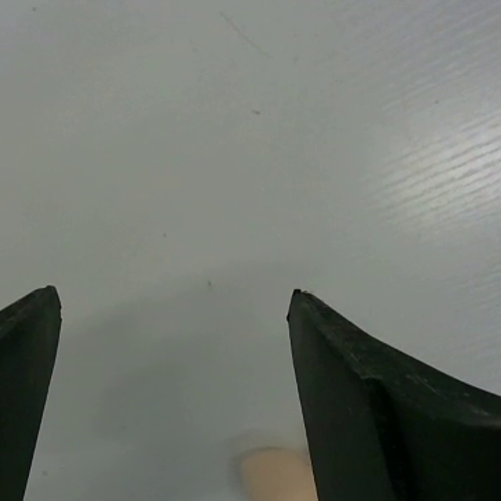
Question: How far to the left or right of where the gripper is pointing is the beige sponge at x=283, y=489?
A) left 4.9 centimetres
B) right 4.9 centimetres
Answer: B

Question: What's the distance to the beige sponge at x=283, y=489 from the camera position?
A) 13.3 centimetres
B) 6.6 centimetres
C) 26.6 centimetres
Answer: C

